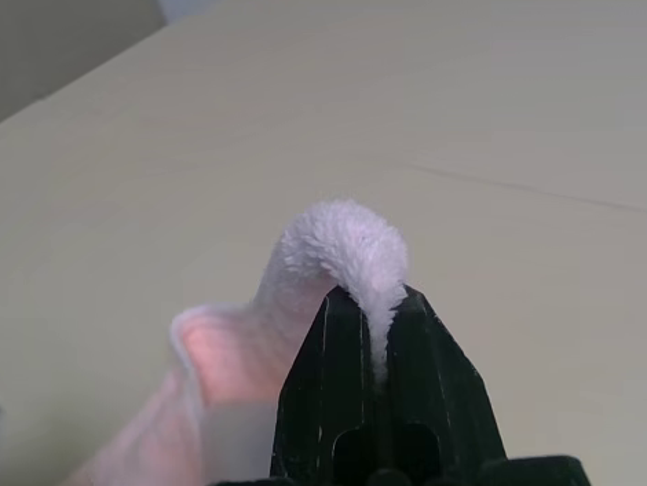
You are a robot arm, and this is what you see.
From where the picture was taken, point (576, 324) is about 316 millimetres away.
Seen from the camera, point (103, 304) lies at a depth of 401 millimetres.
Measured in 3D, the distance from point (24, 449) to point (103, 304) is 119 millimetres.
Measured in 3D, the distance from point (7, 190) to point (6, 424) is 294 millimetres.
